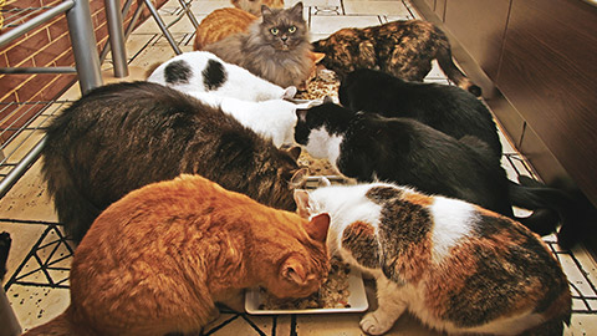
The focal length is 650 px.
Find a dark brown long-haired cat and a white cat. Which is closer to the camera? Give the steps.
Dark brown long-haired cat: pixel (154, 152), depth ≈ 110.6 cm
White cat: pixel (215, 79), depth ≈ 149.5 cm
Comparison: 110.6 < 149.5
Answer: dark brown long-haired cat
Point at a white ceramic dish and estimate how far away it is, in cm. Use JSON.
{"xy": [352, 300], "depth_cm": 107.6}
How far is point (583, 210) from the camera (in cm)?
120.7
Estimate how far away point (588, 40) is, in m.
1.192
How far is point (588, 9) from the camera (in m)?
1.193
